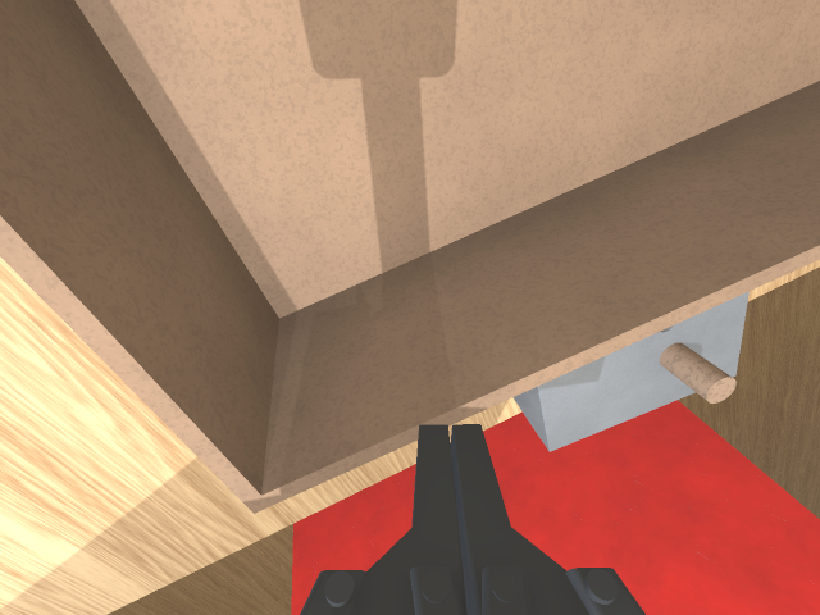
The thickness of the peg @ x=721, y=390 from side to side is 12 mm.
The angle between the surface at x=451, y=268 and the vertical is 0 deg.
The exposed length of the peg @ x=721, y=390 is 23 mm.
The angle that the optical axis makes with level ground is 59 deg.
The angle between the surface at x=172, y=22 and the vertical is 90 deg.
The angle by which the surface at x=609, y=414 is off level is 0 deg.
